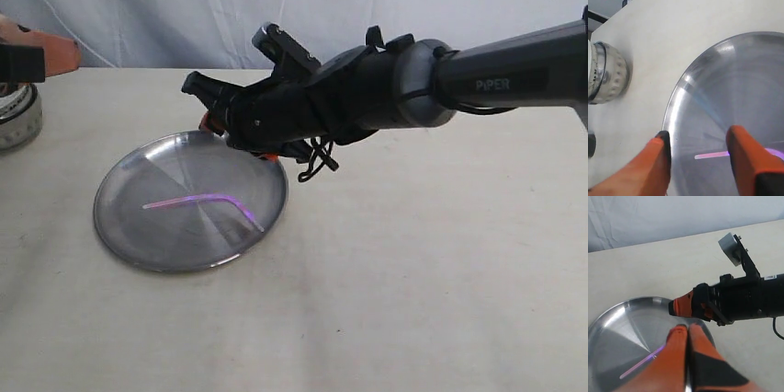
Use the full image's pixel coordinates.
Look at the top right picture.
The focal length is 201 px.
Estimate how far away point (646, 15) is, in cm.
44.8
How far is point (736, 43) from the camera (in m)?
0.246
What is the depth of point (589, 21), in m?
1.362
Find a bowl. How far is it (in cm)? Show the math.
Position in the image: (603, 73)
Edge pixels: (597, 103), (605, 43)
Size in pixels = √((605 - 597)² + (103 - 43)²) = 61 px
True size ≈ 12.7 cm
Depth = focal length × true size / size in pixels = 201 × 12.7 / 61 = 41.8 cm
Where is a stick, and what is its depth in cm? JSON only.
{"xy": [711, 155], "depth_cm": 25.9}
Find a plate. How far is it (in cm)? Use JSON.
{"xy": [752, 77], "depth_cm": 23.4}
